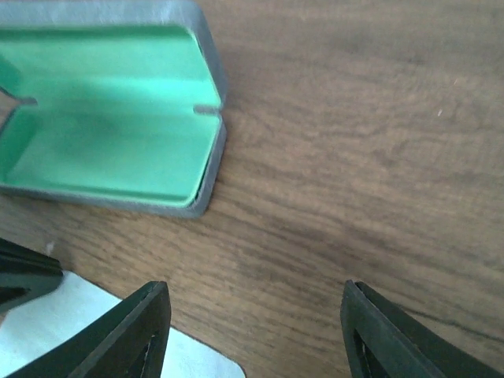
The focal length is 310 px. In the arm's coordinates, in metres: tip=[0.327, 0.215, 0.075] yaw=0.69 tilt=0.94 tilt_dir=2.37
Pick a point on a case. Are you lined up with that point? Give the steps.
Case: at (118, 83)
Where the gripper would land if it went straight down: (274, 319)
Gap right in the image ≈ -0.094 m
Gap up in the image ≈ 0.139 m
Image right, in the arm's axes = (cos(yaw), sin(yaw)) = (cos(0.69), sin(0.69)) = (0.771, 0.637)
Image up, in the arm's axes = (-sin(yaw), cos(yaw)) = (-0.637, 0.771)
Move = gap right × image right + gap up × image up = -0.094 × (0.771, 0.637) + 0.139 × (-0.637, 0.771) = (-0.161, 0.047) m
Target = tip + move = (0.327, 0.215) + (-0.161, 0.047) = (0.166, 0.262) m
Length of the move = √((-0.161)² + 0.047²) = 0.168 m
Lined up (within 0.02 m)? 0.168 ≥ 0.02, so no
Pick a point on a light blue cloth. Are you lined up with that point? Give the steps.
Light blue cloth: at (37, 326)
Where the gripper would land if it went straight down: (274, 319)
Gap right in the image ≈ -0.129 m
Gap up in the image ≈ -0.004 m
Image right, in the arm's axes = (cos(yaw), sin(yaw)) = (cos(0.69), sin(0.69)) = (0.771, 0.637)
Image up, in the arm's axes = (-sin(yaw), cos(yaw)) = (-0.637, 0.771)
Move = gap right × image right + gap up × image up = -0.129 × (0.771, 0.637) + (-0.004) × (-0.637, 0.771) = (-0.097, -0.085) m
Target = tip + move = (0.327, 0.215) + (-0.097, -0.085) = (0.230, 0.130) m
Length of the move = √((-0.097)² + (-0.085)²) = 0.129 m
Lined up (within 0.02 m)? 0.129 ≥ 0.02, so no
